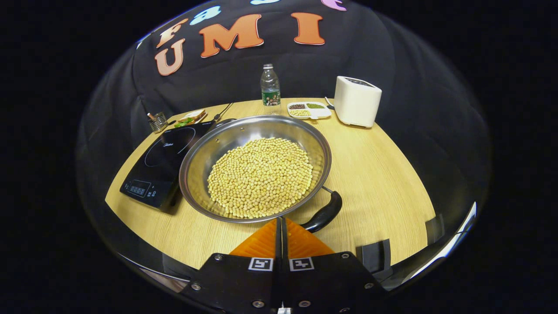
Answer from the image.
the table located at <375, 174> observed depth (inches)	9.7
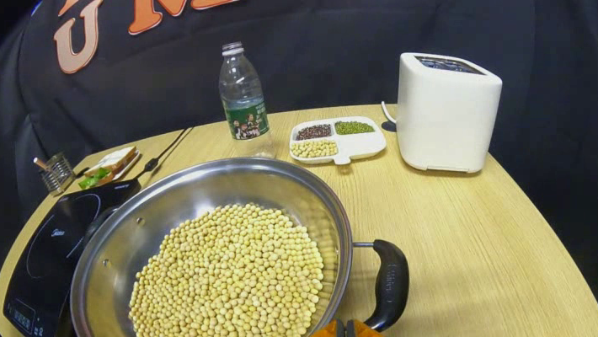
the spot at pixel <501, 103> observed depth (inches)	22.3
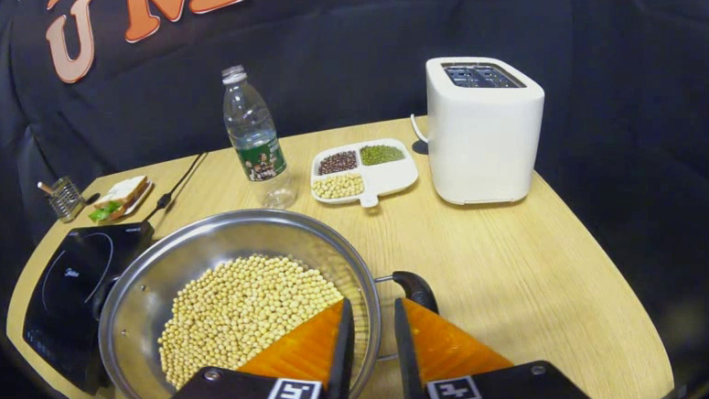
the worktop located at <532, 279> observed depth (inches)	9.3
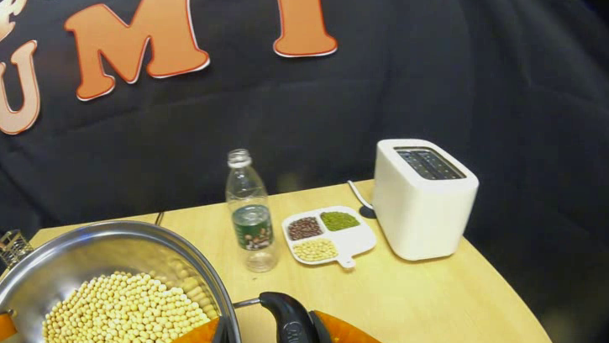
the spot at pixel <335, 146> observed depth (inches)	28.2
